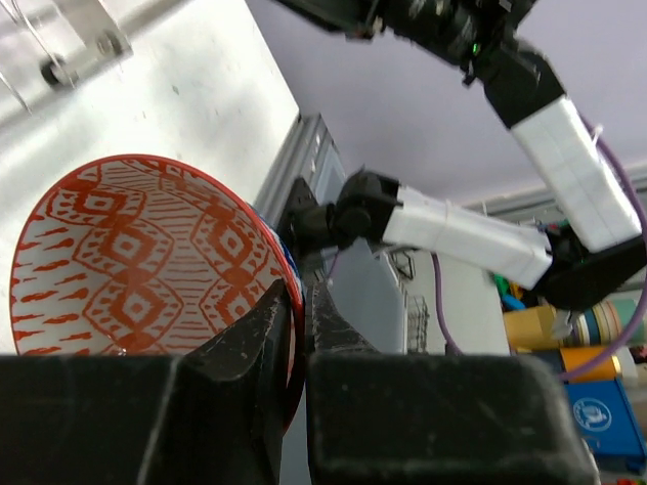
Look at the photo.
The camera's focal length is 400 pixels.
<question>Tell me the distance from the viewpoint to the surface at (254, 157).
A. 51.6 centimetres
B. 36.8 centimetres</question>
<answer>A</answer>
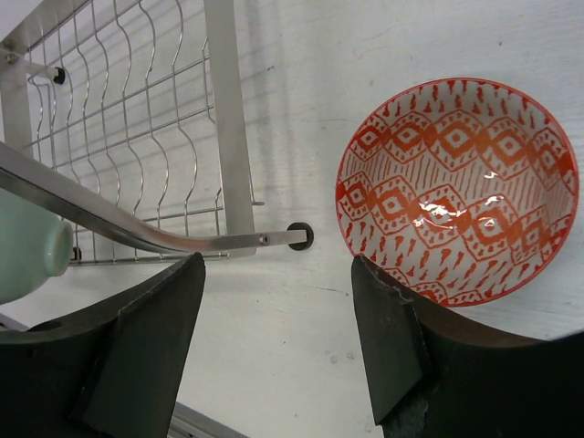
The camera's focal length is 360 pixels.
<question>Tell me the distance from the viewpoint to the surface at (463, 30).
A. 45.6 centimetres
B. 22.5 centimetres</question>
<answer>B</answer>
